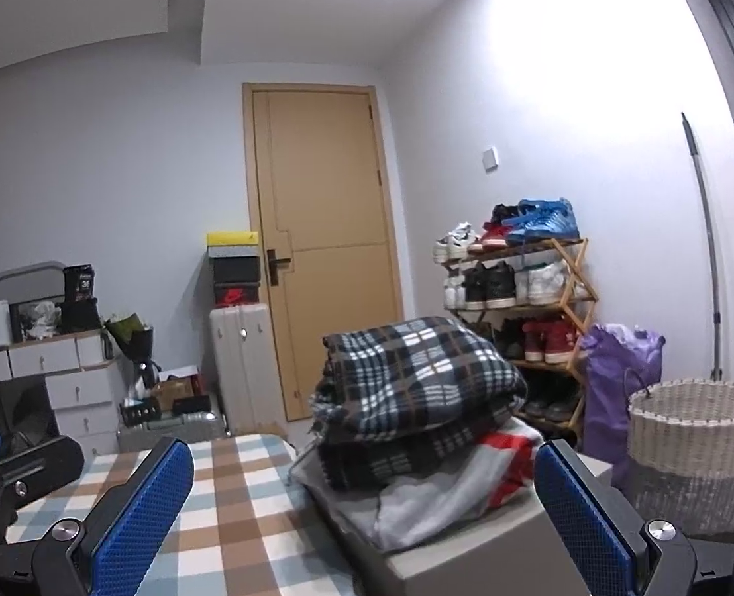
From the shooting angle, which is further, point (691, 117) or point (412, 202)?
point (412, 202)

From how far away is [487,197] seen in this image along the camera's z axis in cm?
186.5

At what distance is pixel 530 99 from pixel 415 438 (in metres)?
1.592

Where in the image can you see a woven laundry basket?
[708,446]

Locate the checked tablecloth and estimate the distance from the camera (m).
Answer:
[247,525], 0.516 m

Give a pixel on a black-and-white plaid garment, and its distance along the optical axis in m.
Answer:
(419,380), 0.445 m

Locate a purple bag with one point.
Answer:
(615, 385)

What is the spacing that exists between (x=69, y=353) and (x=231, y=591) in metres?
1.599

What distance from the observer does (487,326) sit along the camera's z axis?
5.432ft

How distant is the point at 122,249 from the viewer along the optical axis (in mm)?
1922

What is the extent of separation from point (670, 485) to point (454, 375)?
674 millimetres

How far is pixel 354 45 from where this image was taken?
91.48 inches

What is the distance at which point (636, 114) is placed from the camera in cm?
104.5

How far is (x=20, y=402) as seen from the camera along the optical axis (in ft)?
4.789

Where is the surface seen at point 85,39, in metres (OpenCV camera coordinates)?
(-1.705, -1.615, 1.687)

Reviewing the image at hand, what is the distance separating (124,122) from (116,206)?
519 mm

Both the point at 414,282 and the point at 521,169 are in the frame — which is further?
the point at 414,282

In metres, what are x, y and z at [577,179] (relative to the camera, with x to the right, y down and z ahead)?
(0.782, -0.452, 1.345)

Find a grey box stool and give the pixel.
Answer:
(478, 585)

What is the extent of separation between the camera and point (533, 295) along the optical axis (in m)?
1.303

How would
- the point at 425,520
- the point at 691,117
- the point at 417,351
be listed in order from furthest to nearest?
the point at 691,117 > the point at 417,351 > the point at 425,520

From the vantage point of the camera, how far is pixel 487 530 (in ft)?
1.258
